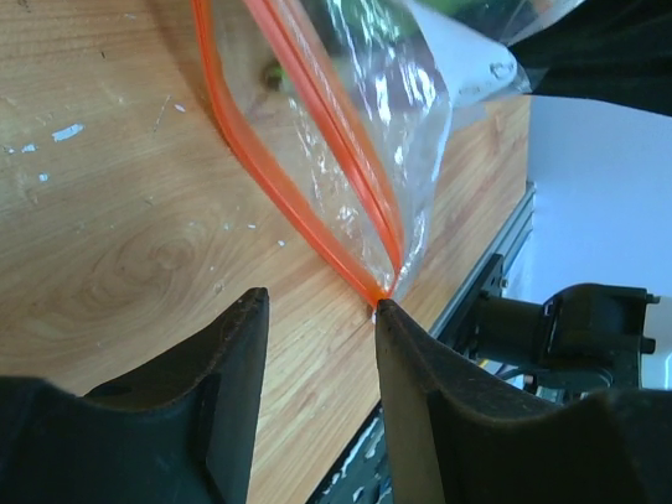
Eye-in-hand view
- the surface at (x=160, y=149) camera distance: 5.8 inches.
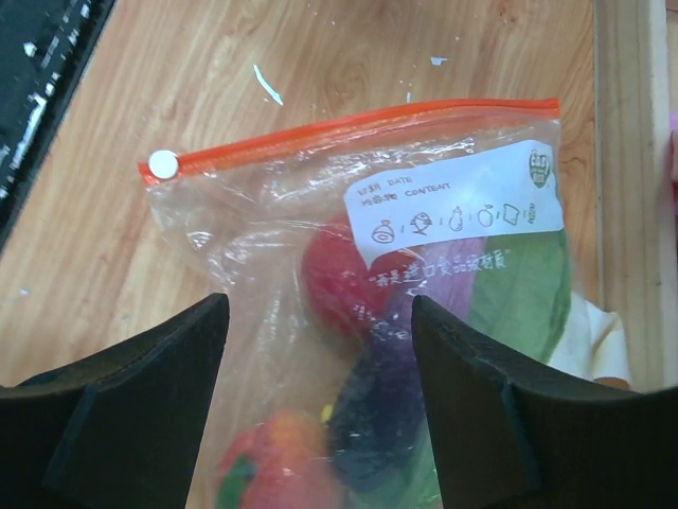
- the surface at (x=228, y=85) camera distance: 11.2 inches.
